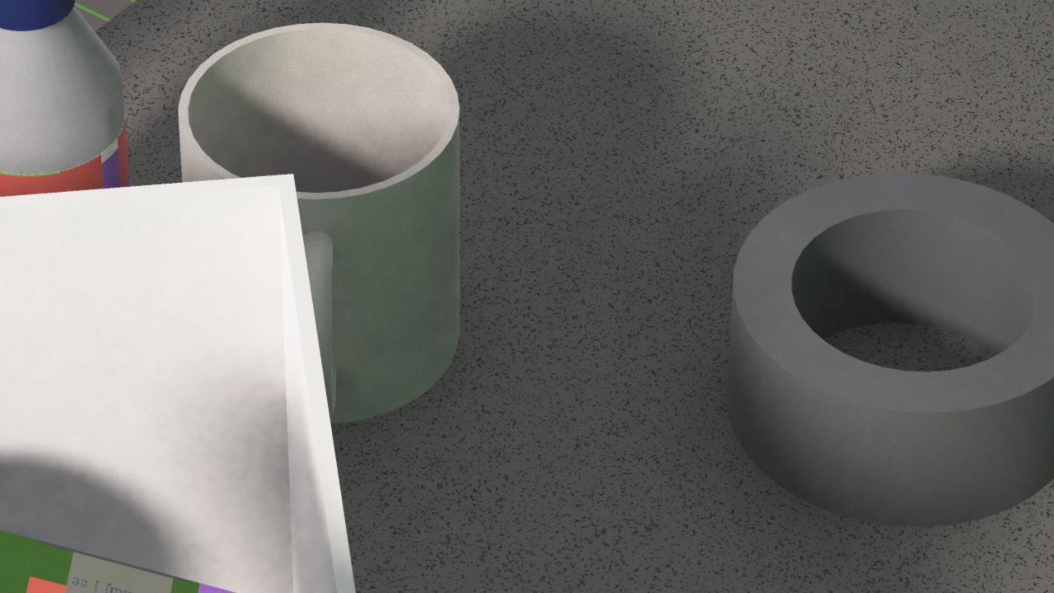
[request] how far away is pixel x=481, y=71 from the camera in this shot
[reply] 1.4 m.
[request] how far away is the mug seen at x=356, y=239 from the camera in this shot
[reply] 1.2 m.
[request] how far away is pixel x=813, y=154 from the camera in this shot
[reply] 1.4 m.
